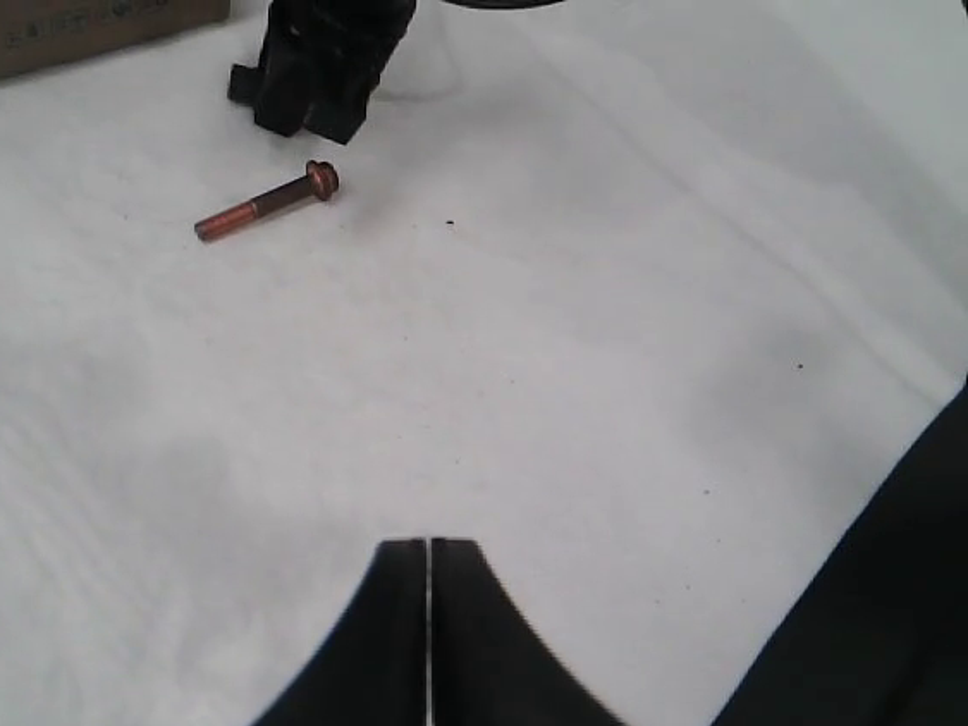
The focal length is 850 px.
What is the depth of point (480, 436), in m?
0.404
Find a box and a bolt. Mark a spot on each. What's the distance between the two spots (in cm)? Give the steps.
Box: pixel (57, 35), depth: about 42.1 cm
Bolt: pixel (270, 200), depth: about 42.2 cm
Gap across the image: about 13.1 cm
Depth gap = 42.2 - 42.1 = 0.1 cm
Distance = sqrt(gap across the image^2 + depth gap^2) = sqrt(13.1^2 + 0.1^2) = 13.1 cm
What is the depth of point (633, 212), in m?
0.492
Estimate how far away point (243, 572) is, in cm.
35.0
